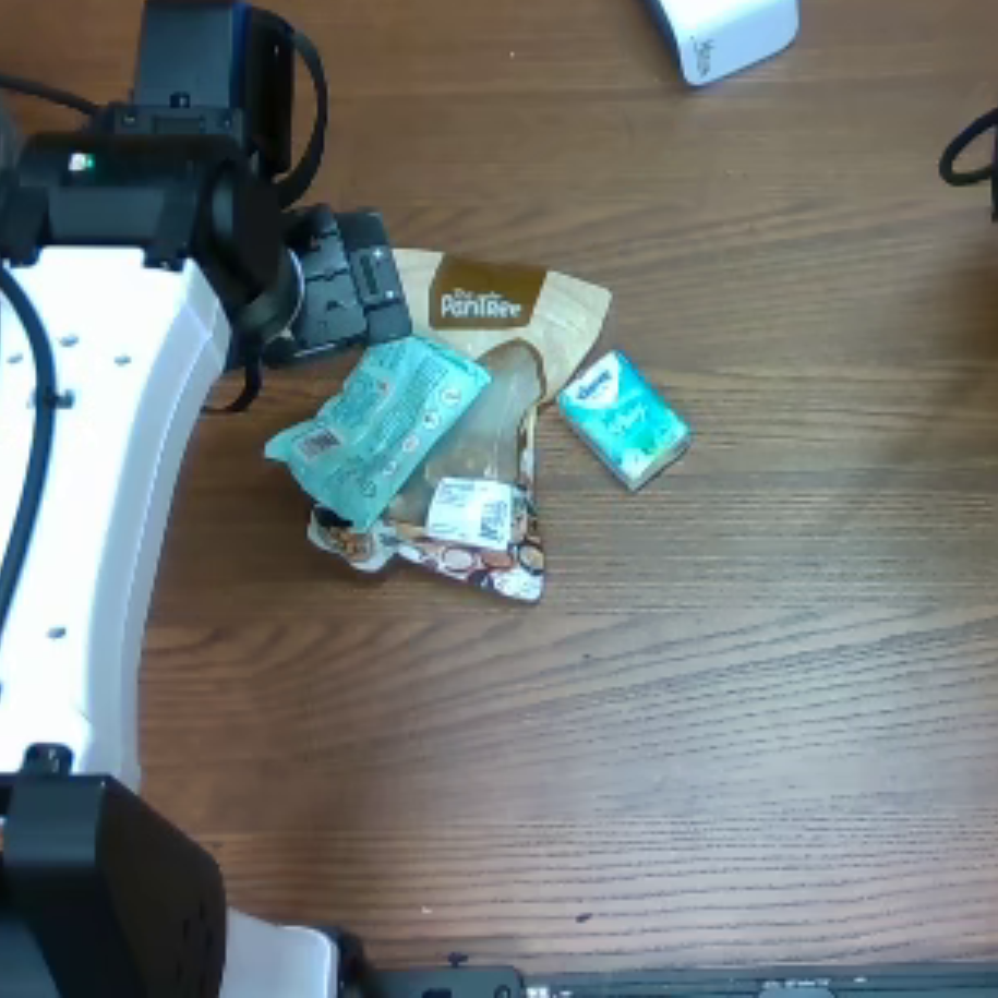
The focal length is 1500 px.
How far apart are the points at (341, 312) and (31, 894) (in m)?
0.344
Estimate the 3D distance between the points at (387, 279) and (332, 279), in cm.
3.2
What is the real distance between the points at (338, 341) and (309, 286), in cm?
2.9
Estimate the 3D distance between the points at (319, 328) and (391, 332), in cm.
3.8
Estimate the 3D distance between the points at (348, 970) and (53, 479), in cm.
34.6
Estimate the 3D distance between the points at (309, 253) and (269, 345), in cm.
5.0
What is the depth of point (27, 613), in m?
0.430
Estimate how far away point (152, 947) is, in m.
0.431
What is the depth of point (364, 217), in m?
0.731
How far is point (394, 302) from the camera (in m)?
0.722
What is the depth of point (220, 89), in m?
0.575
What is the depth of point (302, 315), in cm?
69.3
